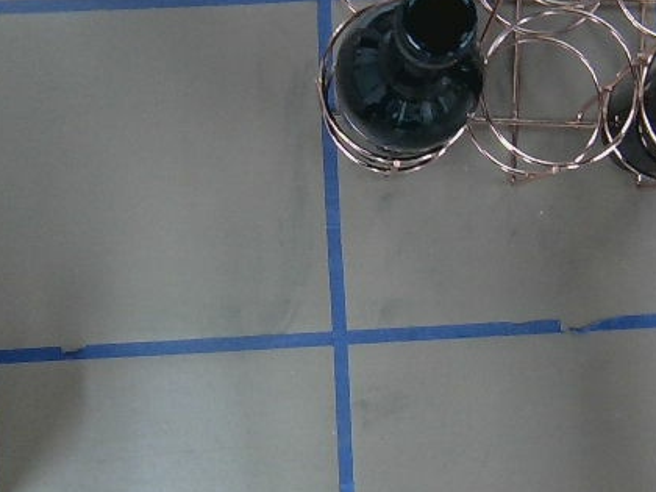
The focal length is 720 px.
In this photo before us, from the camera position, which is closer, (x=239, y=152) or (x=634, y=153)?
(x=634, y=153)

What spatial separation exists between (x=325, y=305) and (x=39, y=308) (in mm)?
195

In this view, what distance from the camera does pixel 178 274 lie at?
50.1 cm

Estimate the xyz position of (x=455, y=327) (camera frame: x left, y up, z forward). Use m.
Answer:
(-0.088, -0.056, 0.494)

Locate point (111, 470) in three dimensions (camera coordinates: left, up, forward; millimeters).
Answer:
(148, -154, 503)

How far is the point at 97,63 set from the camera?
504 mm

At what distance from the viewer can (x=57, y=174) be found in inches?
19.87

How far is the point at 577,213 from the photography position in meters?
0.491

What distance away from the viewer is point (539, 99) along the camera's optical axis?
0.491 meters

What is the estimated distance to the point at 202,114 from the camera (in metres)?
0.501

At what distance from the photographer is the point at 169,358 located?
1.645ft

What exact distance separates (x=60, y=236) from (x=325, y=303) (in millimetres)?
186

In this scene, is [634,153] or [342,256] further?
[342,256]

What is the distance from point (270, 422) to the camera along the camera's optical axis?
0.499 m

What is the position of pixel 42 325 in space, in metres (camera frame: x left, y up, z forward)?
(0.194, -0.054, 0.505)

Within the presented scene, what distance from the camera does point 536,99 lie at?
0.491m

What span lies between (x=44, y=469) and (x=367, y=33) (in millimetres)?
373

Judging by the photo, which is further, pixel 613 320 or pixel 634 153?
pixel 613 320

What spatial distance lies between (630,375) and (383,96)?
0.965 feet

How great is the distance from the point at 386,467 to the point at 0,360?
274mm

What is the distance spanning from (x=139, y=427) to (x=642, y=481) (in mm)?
351
